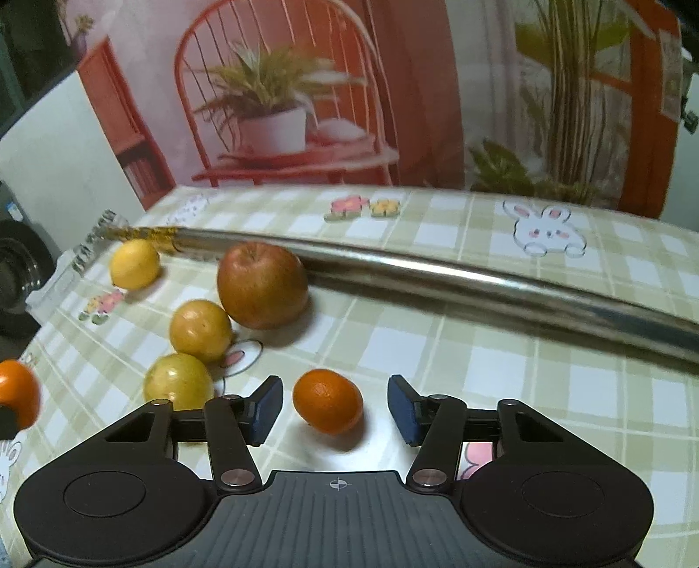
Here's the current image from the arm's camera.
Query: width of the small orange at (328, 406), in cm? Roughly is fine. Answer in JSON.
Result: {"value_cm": 4}
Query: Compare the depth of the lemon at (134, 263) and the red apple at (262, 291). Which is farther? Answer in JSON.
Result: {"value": "lemon"}
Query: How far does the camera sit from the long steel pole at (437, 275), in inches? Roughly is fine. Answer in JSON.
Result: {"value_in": 8}
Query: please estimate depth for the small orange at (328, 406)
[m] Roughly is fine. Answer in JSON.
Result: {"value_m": 0.15}
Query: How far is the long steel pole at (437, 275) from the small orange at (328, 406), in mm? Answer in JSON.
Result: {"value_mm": 110}
